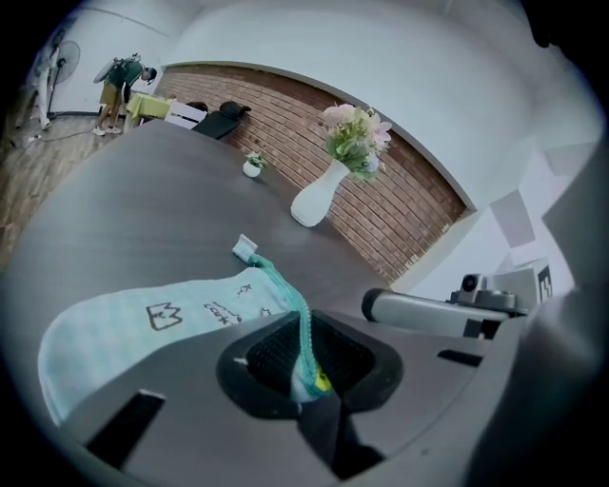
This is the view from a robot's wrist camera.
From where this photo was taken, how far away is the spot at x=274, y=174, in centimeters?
Roughly 76.0 centimeters from the viewpoint.
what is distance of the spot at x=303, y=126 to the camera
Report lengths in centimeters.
87.0 centimeters.
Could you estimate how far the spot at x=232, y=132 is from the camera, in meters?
It's about 1.033 meters away.
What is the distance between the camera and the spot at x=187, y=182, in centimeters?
About 23.0 centimeters from the camera.
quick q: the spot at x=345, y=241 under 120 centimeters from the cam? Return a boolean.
true
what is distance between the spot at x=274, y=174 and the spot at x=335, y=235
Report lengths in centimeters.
They're about 50.1 centimeters apart.
